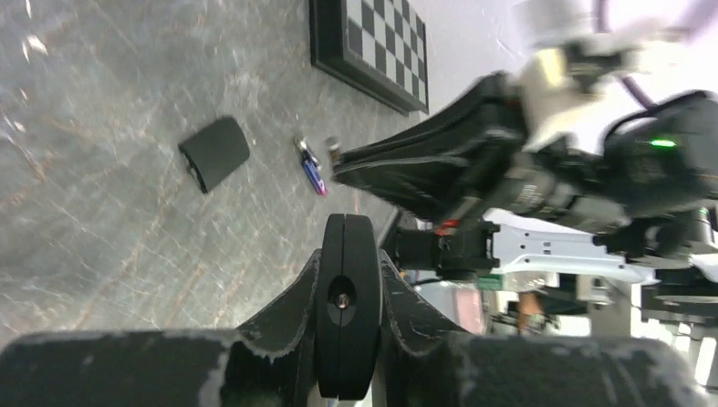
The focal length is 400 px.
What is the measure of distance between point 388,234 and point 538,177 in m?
0.35

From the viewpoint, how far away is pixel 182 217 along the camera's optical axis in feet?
0.87

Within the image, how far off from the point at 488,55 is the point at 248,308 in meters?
0.61

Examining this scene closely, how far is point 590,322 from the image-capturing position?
1084mm

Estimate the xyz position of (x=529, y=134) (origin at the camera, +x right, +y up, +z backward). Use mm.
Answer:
(97, 39, -225)

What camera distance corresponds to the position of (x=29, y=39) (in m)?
0.19

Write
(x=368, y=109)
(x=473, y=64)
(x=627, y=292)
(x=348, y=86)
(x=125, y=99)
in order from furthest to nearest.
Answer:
1. (x=627, y=292)
2. (x=473, y=64)
3. (x=368, y=109)
4. (x=348, y=86)
5. (x=125, y=99)

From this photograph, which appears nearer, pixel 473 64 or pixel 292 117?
pixel 292 117

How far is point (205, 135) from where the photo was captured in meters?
0.28

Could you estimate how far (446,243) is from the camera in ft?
1.77

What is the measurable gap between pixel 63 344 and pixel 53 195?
0.21m

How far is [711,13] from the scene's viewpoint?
1.874ft

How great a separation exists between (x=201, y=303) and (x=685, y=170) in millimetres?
304

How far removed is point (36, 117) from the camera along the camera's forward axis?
0.620 feet

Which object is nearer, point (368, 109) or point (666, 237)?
point (666, 237)

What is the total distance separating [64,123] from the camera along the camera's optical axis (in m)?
0.20

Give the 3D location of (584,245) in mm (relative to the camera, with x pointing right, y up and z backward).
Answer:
(284, -53, -496)

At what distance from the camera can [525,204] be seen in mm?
259

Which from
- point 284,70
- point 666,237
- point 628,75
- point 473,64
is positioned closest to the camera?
point 628,75

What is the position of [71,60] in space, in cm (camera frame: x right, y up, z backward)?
(-15.1, 7.5, -20.4)

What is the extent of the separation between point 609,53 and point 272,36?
275 millimetres

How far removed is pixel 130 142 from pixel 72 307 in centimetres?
9.7
